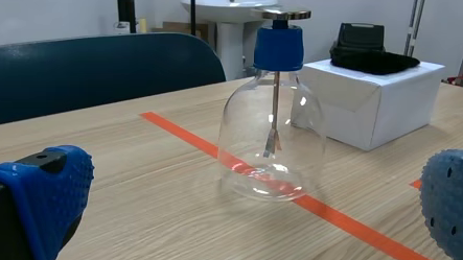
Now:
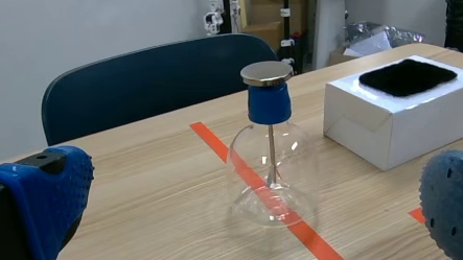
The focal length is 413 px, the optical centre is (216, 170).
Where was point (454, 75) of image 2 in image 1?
[417, 62]
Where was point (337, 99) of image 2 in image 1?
[310, 81]
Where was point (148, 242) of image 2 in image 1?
[127, 224]
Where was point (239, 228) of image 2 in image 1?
[238, 204]
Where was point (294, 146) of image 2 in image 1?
[302, 102]
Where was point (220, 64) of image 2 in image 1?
[161, 61]
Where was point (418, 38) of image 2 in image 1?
hidden
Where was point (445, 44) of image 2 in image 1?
hidden
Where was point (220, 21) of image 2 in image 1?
hidden
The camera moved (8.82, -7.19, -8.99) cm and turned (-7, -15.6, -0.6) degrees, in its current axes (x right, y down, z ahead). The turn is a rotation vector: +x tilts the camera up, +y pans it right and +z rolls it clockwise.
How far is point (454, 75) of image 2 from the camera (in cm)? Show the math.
Match in image 1: (417, 62)
Lens distortion: small
With the camera's turn undone = (417, 62) rotated by (7, 15.6, 0.6) degrees = (599, -20)
Disparity in x = 599 - 454 = 145 px
Pixels from centre = 599 - 216 = 383 px
Depth = (focal length × move right - pixels from centre × move ahead) / disparity = (413 × 8.82 - 383 × (-8.99)) / 145 = (3642.66 - (-3443.17)) / 145 = 7085.83 / 145 = 48.9 cm
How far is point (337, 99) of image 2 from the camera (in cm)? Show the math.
Match in image 1: (310, 81)
Lens distortion: small
With the camera's turn undone = (310, 81) rotated by (7, 15.6, 0.6) degrees = (447, 15)
Disparity in x = 447 - 337 = 110 px
Pixels from centre = 447 - 216 = 231 px
Depth = (focal length × move right - pixels from centre × move ahead) / disparity = (413 × 8.82 - 231 × (-8.99)) / 110 = (3642.66 - (-2076.69)) / 110 = 5719.35 / 110 = 52.0 cm
